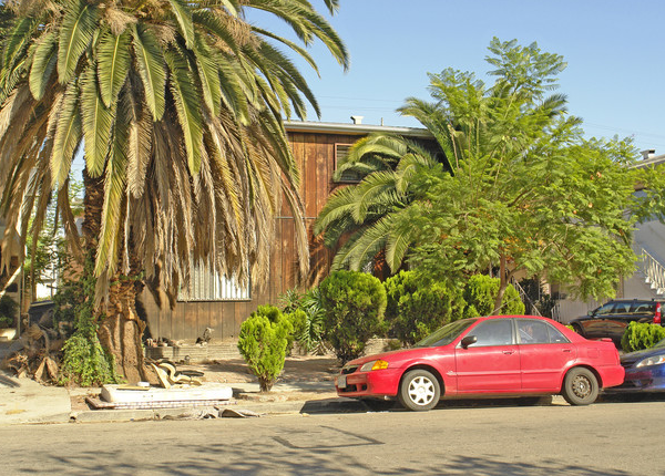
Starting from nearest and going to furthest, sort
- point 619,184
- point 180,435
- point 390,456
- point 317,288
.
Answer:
point 390,456
point 180,435
point 619,184
point 317,288

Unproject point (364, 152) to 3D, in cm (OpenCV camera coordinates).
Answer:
(85, -231, 1979)

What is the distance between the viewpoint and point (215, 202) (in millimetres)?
12755

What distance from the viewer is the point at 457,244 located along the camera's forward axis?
13.3m

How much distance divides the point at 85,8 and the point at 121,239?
378 cm

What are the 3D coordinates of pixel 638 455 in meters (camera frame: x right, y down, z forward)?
(3.08, 2.19, 7.38)

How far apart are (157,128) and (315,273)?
9189mm

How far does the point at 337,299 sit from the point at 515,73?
5.91m

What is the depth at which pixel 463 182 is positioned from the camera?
13.2 meters

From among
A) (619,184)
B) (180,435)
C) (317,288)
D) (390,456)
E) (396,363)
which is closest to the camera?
(390,456)

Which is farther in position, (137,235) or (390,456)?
(137,235)

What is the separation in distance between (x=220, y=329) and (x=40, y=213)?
25.9 ft

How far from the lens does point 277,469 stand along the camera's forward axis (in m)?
6.69

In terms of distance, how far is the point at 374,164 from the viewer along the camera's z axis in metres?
20.8

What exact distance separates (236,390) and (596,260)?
22.4 feet

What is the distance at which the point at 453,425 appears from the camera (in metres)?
9.42

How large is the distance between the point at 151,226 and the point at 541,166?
6.86 meters

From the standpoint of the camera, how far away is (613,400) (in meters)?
12.9

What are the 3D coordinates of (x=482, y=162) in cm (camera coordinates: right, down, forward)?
(269, -136, 1321)

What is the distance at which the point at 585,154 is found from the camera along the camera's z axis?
1332 centimetres

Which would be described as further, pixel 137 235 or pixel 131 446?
pixel 137 235

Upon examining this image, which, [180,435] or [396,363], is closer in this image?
[180,435]

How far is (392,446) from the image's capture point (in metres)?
7.85
